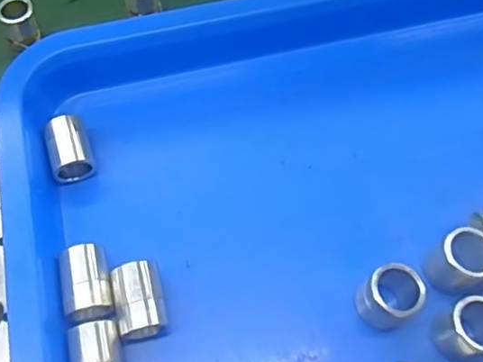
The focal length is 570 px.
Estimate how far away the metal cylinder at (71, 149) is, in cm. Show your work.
Edges: (59, 115), (76, 182)
True size ≈ 3.8 cm
Apparent size = √((76 - 59)² + (182 - 115)²) = 69 px
Depth = focal length · true size / apparent size = 570 · 3.8 / 69 = 31.4 cm
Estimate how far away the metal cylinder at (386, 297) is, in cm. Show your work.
Edges: (355, 297), (426, 297)
True size ≈ 3.2 cm
Apparent size = 426 - 355 = 71 px
Depth = focal length · true size / apparent size = 570 · 3.2 / 71 = 25.7 cm
